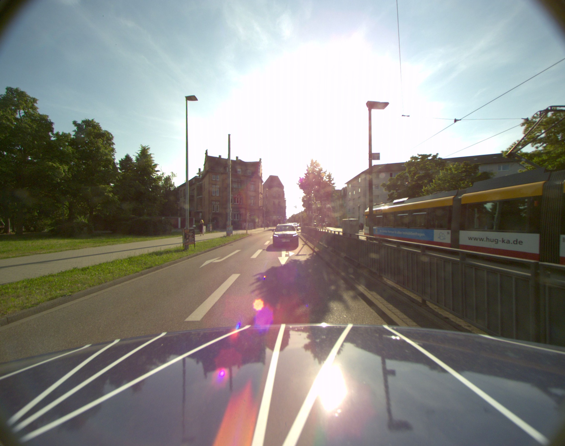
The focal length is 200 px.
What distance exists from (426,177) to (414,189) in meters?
2.15

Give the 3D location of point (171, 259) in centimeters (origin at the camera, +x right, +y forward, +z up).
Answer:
(-498, 878, -154)

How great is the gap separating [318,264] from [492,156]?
66.0m

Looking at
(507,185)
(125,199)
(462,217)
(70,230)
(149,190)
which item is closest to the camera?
(507,185)

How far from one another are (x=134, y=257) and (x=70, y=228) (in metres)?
15.6

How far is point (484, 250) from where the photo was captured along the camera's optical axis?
8304 mm

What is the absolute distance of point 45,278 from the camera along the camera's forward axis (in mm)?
5739

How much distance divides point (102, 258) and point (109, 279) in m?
4.25

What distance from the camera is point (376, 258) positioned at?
4688 millimetres

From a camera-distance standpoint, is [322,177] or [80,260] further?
[322,177]

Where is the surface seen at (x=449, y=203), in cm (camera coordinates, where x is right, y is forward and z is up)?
(848, 1015, 110)

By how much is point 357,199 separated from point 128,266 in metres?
60.3

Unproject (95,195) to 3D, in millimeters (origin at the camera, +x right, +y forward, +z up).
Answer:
(-19532, 20565, 3049)

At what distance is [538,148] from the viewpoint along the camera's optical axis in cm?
1566

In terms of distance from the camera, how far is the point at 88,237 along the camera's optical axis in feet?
59.3

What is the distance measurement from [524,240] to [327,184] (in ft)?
32.2

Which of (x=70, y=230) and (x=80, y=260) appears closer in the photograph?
(x=80, y=260)

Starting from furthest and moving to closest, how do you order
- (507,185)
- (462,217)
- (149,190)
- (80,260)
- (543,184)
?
(149,190)
(462,217)
(80,260)
(507,185)
(543,184)

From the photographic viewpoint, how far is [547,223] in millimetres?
6376

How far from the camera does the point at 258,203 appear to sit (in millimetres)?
49878

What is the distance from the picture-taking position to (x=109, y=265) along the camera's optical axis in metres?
7.14

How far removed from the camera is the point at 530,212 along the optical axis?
6881mm
